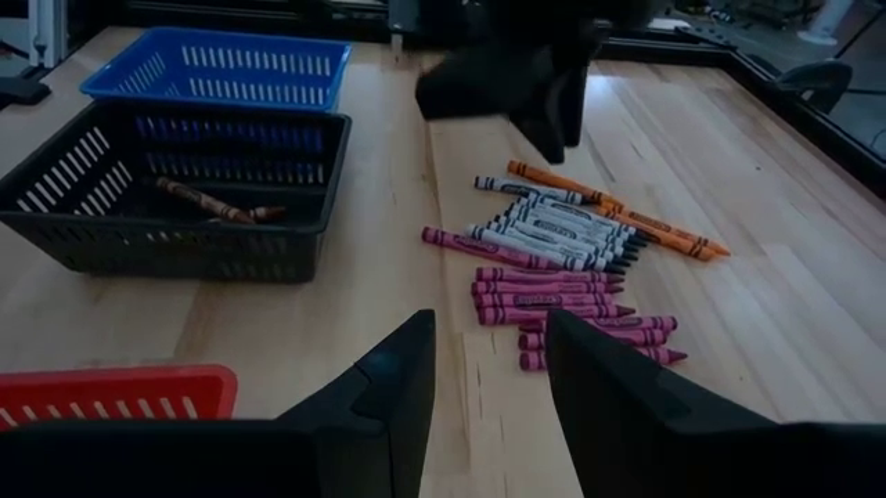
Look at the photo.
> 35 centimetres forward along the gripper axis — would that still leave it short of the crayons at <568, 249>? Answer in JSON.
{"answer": false}
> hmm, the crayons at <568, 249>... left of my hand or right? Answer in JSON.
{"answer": "right"}
